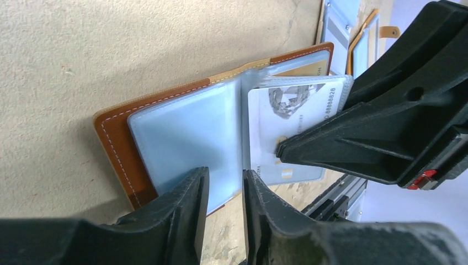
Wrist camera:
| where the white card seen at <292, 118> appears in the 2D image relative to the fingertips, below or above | above |
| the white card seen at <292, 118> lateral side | right |
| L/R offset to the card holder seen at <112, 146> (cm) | 4.7 to the left |
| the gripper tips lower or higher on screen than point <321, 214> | higher |
